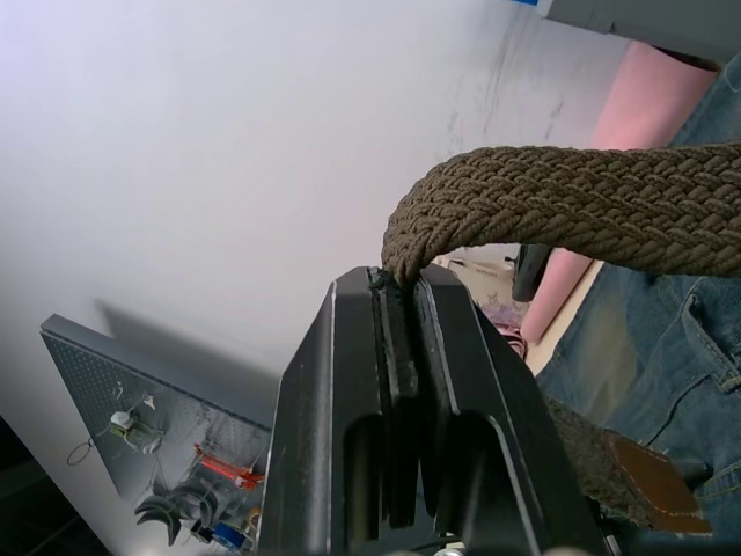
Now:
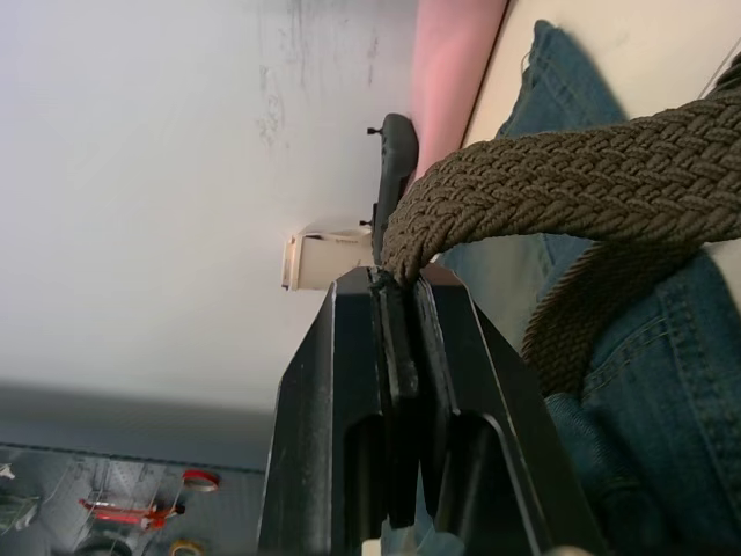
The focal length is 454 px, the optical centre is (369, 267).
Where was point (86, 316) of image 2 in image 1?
[244, 290]
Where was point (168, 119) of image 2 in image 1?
[362, 142]
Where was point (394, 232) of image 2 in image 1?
on the gripper
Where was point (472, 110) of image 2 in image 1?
hidden
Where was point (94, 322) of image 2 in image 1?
[249, 296]
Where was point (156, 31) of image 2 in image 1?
[375, 72]
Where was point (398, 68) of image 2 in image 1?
[576, 130]
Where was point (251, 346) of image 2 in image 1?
hidden
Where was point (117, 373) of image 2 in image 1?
[252, 344]
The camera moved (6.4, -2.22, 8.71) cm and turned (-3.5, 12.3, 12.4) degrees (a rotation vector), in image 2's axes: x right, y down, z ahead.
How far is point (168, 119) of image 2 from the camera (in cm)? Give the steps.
In image 1: (362, 142)
Lens distortion: small
With the camera's turn undone = (362, 142) rotated by (3.5, -12.3, -12.4) degrees = (231, 123)
Parallax in x = 231 − 168 = 63 px
Pixels from centre = 231 − 369 = -138 px
Depth = (focal length × move right − pixels from centre × move ahead) ÷ parallax = (454 × 6.4 − (-138) × 8.71) ÷ 63 = (2905.6 − (-1201.98)) ÷ 63 = 4107.58 ÷ 63 = 65.2 cm
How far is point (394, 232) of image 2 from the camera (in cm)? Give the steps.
In image 1: it moves with the camera, so can't triangulate
Depth ≈ 8.6 cm
